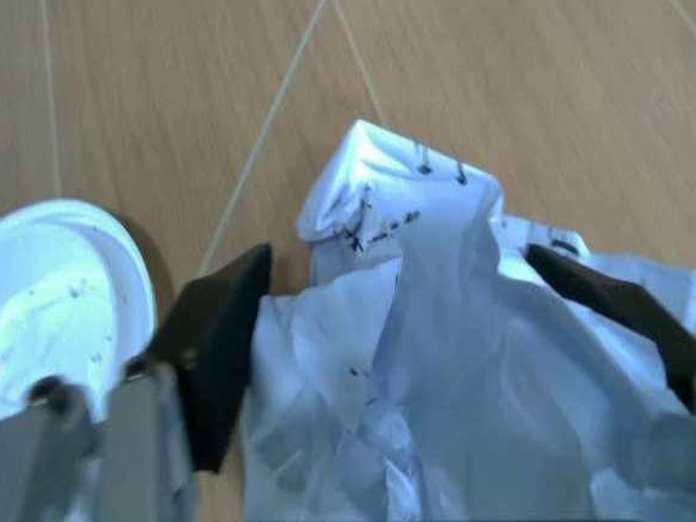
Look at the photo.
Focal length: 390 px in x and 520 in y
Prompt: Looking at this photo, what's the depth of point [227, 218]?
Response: 7.0 inches.

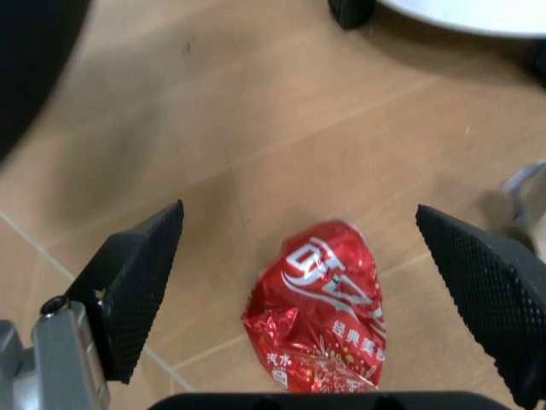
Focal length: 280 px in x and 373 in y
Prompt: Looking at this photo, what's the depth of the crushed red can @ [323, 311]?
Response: 7.0 inches.

